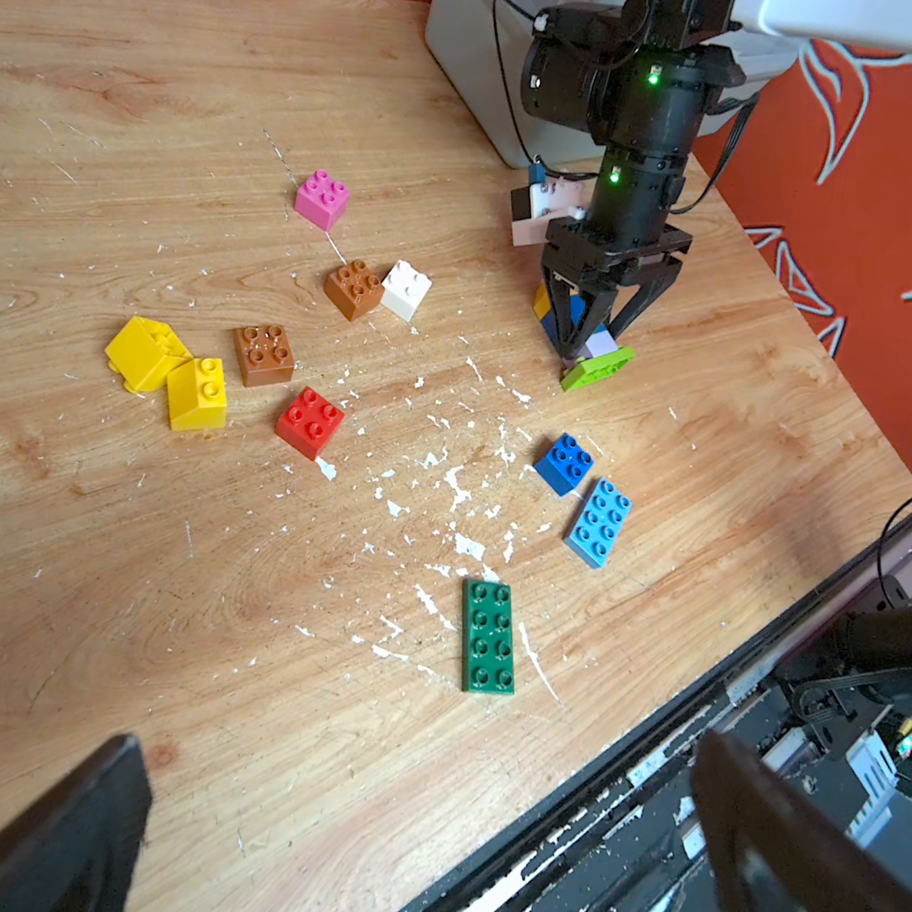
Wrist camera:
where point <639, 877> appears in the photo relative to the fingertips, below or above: below
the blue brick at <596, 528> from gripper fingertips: 35.1 cm
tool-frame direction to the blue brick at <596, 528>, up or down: down
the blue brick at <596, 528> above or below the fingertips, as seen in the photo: above
